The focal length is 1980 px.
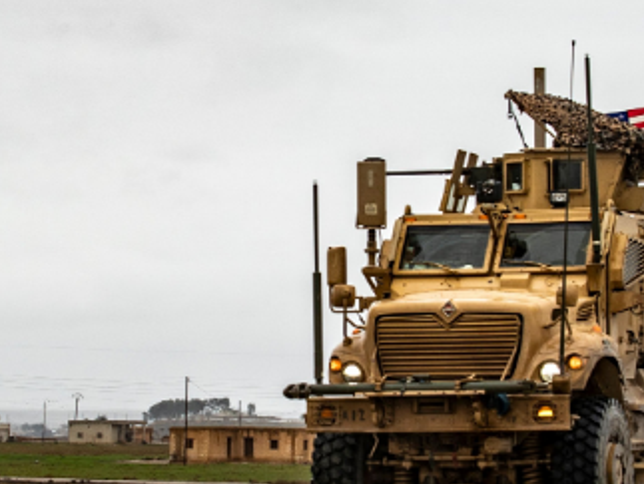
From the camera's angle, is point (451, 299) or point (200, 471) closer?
point (451, 299)

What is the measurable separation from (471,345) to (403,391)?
785 mm

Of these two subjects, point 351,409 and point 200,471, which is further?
point 200,471

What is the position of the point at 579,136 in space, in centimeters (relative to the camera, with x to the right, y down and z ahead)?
(284, -117, 2179)

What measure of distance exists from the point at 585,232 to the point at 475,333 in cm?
235

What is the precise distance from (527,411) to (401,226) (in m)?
3.30

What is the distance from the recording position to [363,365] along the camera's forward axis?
61.7ft

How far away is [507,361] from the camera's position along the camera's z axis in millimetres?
18249

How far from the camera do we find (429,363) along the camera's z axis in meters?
18.4

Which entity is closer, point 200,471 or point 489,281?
point 489,281

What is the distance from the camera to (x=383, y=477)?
62.8 feet

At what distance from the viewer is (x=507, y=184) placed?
70.4ft

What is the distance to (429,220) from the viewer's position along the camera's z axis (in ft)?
67.2

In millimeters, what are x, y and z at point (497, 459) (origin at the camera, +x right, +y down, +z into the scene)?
(1629, 2019, 18331)

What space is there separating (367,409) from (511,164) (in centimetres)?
422

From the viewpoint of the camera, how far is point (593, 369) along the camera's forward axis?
1853cm

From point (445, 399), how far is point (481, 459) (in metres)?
0.66

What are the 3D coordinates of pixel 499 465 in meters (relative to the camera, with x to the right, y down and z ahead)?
(1.64, 2.07, 18.27)

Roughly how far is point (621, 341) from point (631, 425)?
0.86 meters

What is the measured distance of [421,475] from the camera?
61.5 ft

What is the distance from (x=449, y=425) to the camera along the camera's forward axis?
18087 millimetres
